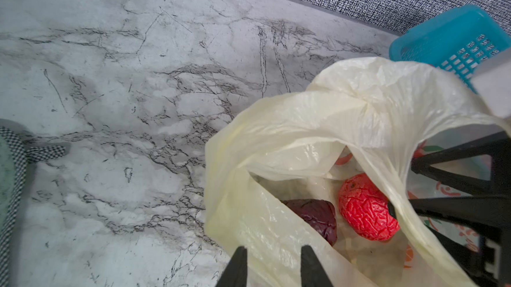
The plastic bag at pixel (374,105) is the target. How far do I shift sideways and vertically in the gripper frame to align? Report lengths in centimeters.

right by 8.4, up by 4.3

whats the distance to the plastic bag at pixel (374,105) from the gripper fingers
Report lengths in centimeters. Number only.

13.2

